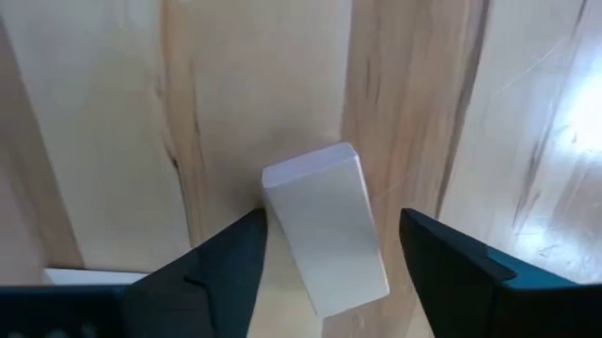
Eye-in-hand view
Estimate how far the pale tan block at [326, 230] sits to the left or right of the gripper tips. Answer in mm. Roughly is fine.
4 mm left
